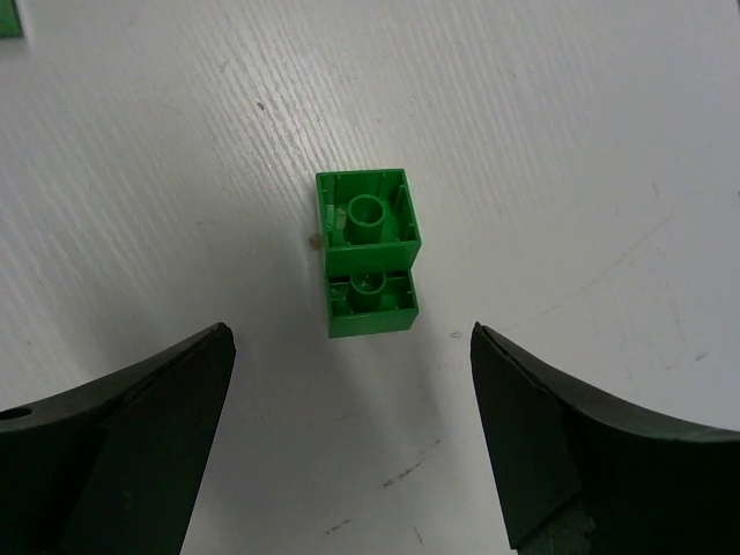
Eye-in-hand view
the green three-stud-long lego at 365,208 z distance from camera	16 centimetres
grip width for the green three-stud-long lego at 365,208	3 centimetres
object length the green three-stud-long lego at 365,208	6 centimetres
